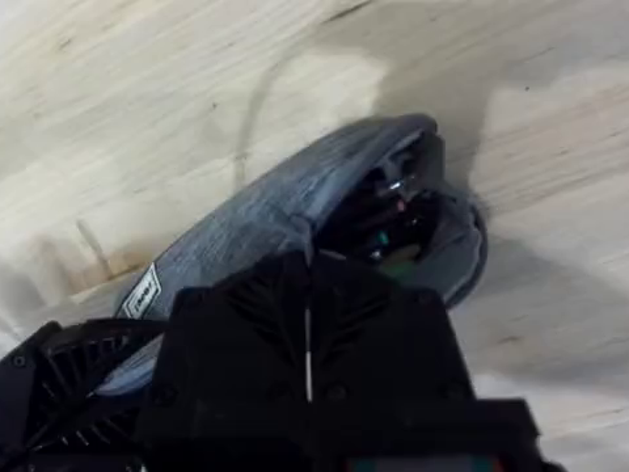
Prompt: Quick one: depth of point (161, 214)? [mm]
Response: Approximately 308 millimetres.

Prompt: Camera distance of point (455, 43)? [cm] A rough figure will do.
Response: Maybe 26 centimetres.

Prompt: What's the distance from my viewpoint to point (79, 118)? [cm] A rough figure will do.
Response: Approximately 30 centimetres.

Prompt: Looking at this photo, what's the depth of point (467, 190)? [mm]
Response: Somewhere near 275 millimetres.

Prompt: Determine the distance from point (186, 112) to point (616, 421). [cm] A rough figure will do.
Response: They're about 32 centimetres apart.

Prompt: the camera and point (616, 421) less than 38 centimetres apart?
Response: yes

